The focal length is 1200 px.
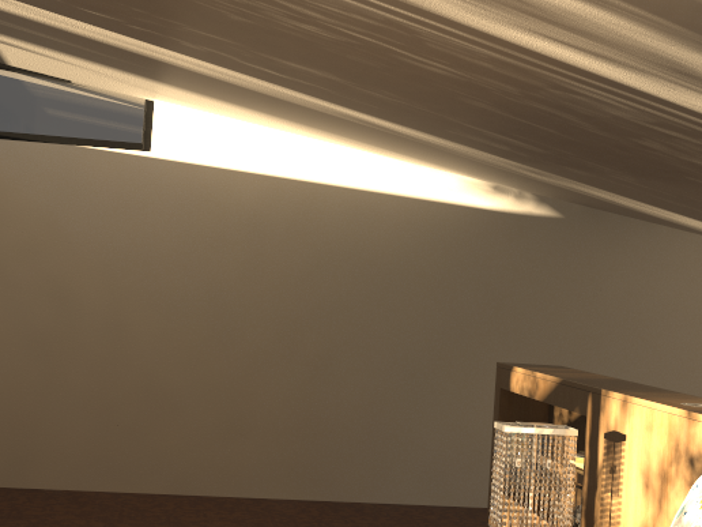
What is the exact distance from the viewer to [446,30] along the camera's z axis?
400 centimetres

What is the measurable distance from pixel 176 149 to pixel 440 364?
2024 mm

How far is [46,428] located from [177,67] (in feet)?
7.75

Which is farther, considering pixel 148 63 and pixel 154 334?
pixel 154 334

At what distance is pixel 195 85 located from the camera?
619 cm

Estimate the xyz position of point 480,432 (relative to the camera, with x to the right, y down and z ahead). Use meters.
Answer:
(0.78, 1.02, 7.28)

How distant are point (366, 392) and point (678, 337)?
199 centimetres

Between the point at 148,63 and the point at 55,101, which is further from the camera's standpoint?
the point at 55,101

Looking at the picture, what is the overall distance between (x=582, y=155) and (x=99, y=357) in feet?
9.91

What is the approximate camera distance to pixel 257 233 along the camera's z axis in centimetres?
709

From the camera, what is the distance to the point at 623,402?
12.9 ft

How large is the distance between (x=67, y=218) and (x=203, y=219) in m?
0.78

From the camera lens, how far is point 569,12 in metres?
3.49

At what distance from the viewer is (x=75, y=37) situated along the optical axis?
5.62 meters

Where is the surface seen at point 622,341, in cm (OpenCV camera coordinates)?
(167, 48, 742)

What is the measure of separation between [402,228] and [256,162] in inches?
37.5

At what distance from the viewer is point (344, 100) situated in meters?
5.67

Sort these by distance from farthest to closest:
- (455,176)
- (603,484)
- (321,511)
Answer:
(455,176), (321,511), (603,484)

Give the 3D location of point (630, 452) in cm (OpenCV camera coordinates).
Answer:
(89, 61, 386)

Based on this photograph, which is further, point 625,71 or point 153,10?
point 153,10

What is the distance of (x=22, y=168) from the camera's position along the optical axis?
6890mm

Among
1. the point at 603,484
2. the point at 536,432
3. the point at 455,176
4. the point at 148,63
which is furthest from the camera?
the point at 455,176

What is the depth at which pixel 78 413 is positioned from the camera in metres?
6.92
